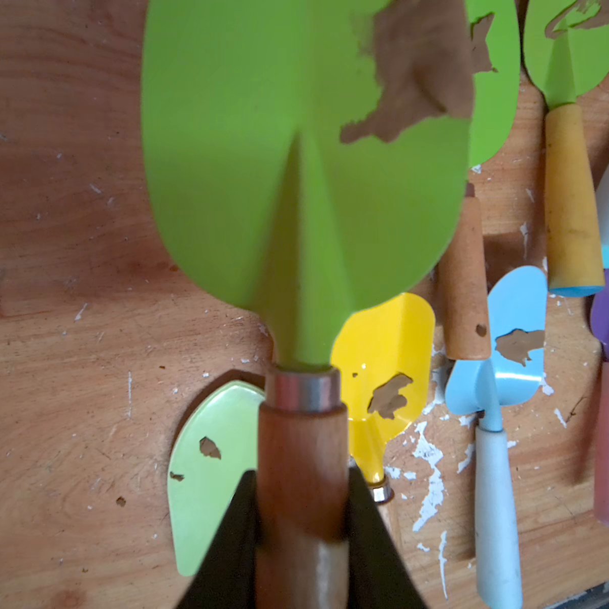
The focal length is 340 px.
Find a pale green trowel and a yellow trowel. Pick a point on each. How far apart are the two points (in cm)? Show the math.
Pale green trowel: pixel (210, 475), depth ≈ 17.9 cm
Yellow trowel: pixel (383, 358), depth ≈ 19.0 cm
Gap in the image plane ≈ 10.9 cm
Depth gap = 19.0 - 17.9 = 1.1 cm
Distance = √(gap in the image plane² + depth gap²) = √(10.9² + 1.1²) = 11.0 cm
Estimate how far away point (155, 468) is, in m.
0.17
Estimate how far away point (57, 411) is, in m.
0.16
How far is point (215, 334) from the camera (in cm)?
17.4
